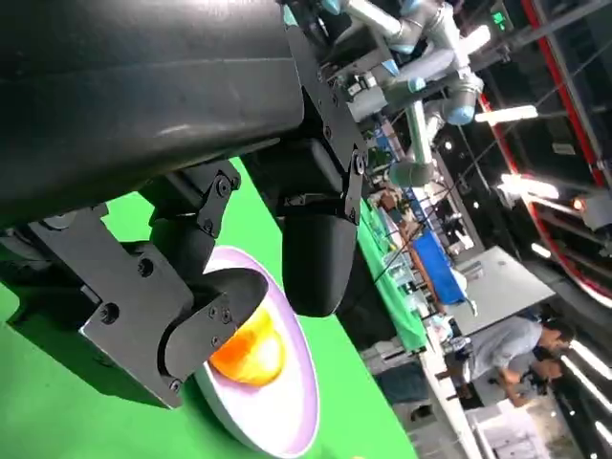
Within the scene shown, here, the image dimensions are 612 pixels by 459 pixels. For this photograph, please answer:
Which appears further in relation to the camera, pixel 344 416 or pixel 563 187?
pixel 563 187

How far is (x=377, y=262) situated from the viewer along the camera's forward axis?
1.095 m

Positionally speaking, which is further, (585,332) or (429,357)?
(585,332)

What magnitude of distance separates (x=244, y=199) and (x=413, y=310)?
789mm

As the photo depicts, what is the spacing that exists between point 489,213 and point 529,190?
26.11 inches

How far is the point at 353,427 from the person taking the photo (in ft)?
1.640

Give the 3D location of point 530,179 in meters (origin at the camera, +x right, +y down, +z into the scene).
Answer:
(3.319, -0.788, 5.666)

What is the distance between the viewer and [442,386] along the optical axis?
135.5 cm

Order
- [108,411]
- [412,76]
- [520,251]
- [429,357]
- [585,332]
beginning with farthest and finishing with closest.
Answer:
[520,251] > [585,332] > [412,76] > [429,357] > [108,411]

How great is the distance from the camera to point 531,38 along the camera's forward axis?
960mm

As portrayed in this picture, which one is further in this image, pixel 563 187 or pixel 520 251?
pixel 520 251

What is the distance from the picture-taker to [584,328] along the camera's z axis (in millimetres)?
4756

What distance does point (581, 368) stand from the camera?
4.478 meters

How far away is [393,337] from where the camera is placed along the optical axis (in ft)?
3.713

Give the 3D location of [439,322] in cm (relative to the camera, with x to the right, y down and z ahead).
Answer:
(65.0, 46.8, 190.8)

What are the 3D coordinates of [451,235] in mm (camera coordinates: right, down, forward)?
(2287, 77, 6126)

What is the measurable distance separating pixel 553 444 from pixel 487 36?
499.4 centimetres

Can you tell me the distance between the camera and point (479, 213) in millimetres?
6025

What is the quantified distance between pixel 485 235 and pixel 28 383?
659.7 centimetres

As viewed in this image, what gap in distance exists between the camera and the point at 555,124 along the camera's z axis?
4.679 meters

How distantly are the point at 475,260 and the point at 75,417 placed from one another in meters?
1.780

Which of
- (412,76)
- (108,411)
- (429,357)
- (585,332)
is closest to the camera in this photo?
(108,411)

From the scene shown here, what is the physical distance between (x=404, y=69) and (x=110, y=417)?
1800 mm
